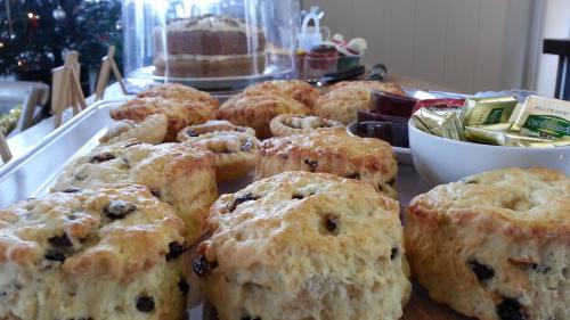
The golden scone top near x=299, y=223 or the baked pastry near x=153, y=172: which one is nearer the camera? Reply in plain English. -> The golden scone top, I think.
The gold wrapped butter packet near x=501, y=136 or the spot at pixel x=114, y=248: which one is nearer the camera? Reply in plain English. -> The spot at pixel x=114, y=248, I think.
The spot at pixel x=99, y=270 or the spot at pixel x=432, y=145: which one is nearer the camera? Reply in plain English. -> The spot at pixel x=99, y=270, I think.
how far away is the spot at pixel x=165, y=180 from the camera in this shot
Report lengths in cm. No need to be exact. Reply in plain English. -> That's 39 cm.
